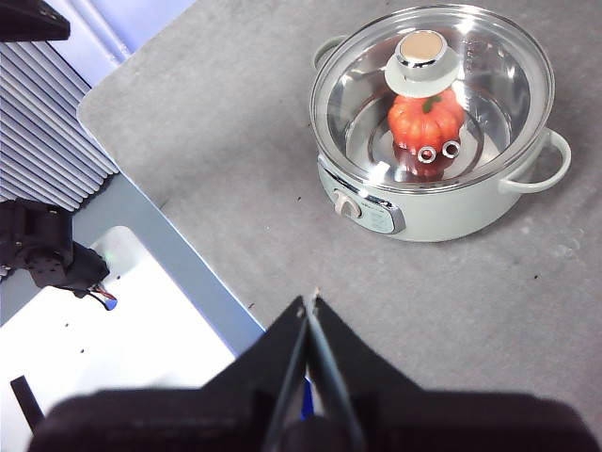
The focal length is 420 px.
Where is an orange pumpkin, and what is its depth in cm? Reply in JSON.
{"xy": [427, 121], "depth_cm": 46.3}
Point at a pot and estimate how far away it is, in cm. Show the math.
Location: (442, 201)
Endpoints: (317, 149), (553, 96)
Span in the image = √((553 − 317)² + (149 − 96)²) = 242 px
Physical span ≈ 22.8 cm
Depth = focal length × physical span / span in the image = 420 × 22.8 / 242 = 39.6 cm
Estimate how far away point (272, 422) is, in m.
0.07
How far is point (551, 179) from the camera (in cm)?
38.2
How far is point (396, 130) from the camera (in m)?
0.49
